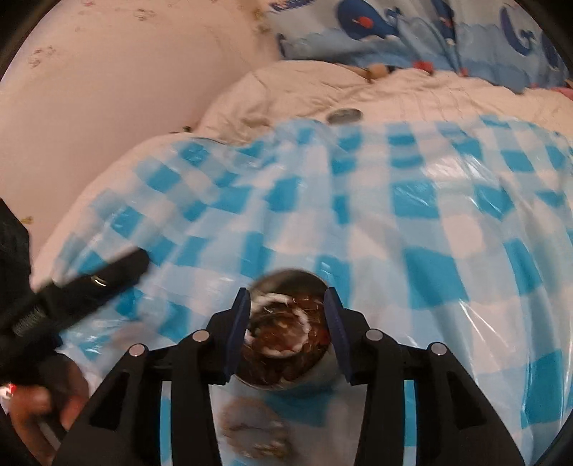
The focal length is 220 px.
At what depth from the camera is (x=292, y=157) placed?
358 millimetres

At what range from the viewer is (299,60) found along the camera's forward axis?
29.85 inches

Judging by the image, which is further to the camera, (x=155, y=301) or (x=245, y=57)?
(x=245, y=57)

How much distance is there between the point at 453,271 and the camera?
0.15 m

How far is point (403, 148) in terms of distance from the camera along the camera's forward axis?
33.4 cm

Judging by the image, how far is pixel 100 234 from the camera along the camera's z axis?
0.966ft

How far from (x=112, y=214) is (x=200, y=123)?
1.715 ft

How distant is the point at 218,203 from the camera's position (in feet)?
1.14

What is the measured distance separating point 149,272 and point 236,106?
589 mm

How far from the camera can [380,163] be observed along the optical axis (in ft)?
0.99

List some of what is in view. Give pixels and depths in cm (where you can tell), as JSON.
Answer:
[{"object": "pale bracelet", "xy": [254, 430]}, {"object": "white strand", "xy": [287, 323]}, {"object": "small round metal lid", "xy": [345, 115], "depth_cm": 53.1}]

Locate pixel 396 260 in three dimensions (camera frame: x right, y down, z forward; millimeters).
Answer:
(101, 19, 185)

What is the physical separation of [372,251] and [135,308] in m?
0.34

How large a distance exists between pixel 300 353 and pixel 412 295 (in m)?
0.10

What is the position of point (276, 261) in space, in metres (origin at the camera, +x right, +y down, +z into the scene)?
(-0.013, 0.024, 0.248)

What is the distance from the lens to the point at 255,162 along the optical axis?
1.595 ft

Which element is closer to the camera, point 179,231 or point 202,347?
point 202,347
